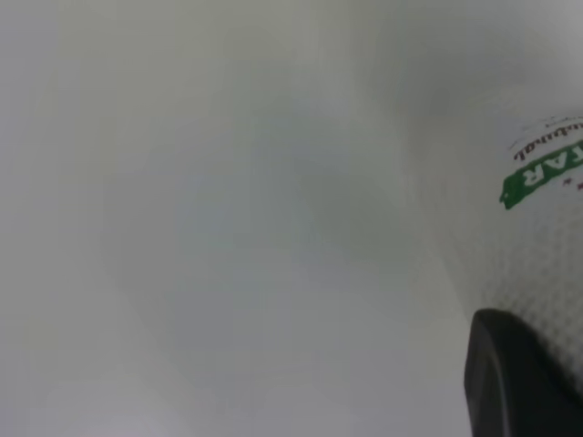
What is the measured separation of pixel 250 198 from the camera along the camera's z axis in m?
0.314

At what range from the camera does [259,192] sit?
1.022 feet

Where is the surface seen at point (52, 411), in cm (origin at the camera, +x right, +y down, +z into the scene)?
(-17.2, 13.0, 39.5)

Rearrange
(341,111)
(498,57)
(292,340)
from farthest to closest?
1. (292,340)
2. (341,111)
3. (498,57)

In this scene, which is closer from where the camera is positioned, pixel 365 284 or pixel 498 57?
pixel 498 57

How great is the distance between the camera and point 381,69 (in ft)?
0.898

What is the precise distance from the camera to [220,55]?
298 mm

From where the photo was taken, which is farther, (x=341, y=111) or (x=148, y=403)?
(x=148, y=403)

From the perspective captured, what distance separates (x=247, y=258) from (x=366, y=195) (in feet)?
0.263

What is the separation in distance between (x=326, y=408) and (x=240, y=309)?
0.252ft

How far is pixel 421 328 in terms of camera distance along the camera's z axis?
30.2cm

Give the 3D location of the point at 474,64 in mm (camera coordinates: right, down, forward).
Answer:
(82, -75, 260)

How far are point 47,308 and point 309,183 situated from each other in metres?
0.201

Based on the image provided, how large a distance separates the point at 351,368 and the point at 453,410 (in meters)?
0.059

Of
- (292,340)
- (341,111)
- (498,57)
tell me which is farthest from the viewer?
(292,340)

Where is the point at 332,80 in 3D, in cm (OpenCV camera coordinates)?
(1.7, -7.3, 28.3)

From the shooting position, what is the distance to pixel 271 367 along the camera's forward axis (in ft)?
1.095

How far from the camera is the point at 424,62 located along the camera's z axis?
0.267m

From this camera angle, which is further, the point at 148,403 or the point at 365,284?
the point at 148,403

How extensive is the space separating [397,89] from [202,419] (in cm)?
23.4

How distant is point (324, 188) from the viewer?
299 mm

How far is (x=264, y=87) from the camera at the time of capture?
0.296 metres

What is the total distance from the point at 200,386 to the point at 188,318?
4.5 centimetres
